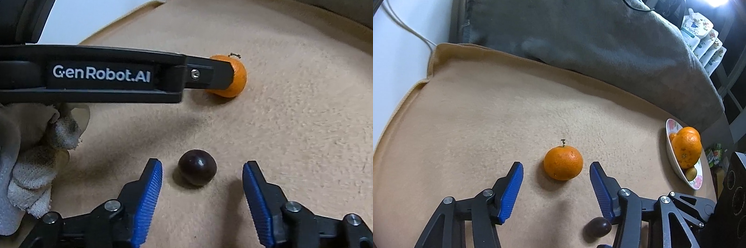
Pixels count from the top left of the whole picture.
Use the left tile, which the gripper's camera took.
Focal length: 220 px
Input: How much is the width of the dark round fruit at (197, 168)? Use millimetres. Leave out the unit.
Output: 24
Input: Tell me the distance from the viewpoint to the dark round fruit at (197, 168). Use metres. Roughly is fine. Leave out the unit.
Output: 0.13
